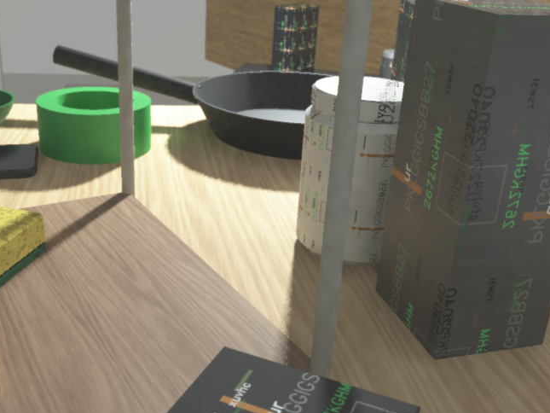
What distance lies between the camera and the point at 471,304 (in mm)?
360

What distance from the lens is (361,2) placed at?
0.27 meters

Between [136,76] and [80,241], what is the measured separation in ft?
1.12

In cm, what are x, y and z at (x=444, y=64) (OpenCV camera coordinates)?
(8.7, -7.3, 34.0)

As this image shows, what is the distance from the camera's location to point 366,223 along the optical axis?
1.468 feet

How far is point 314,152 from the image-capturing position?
17.64 inches

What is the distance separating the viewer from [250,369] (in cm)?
23.4

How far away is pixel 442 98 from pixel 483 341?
138mm

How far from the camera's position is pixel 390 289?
414mm

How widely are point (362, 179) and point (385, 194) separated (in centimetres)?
2.0

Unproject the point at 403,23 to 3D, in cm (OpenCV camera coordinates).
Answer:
(10.4, -14.8, 53.7)

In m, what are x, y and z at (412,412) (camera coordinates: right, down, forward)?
(0.045, 0.067, 0.219)

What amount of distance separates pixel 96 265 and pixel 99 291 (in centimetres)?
3.3

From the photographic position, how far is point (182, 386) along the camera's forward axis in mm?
321

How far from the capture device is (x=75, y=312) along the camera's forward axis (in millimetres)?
375

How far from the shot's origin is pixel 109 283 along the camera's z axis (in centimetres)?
40.7
